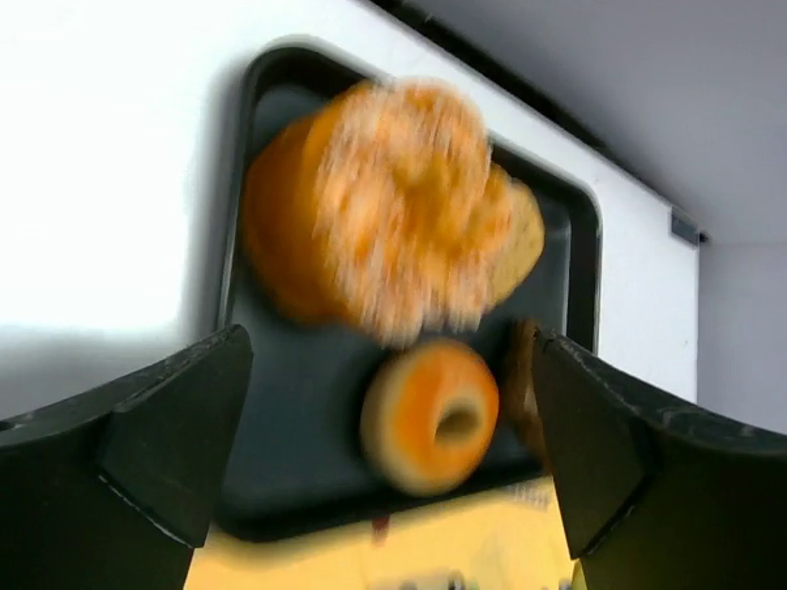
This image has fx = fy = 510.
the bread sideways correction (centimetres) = right 0.4
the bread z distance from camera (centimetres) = 27.0
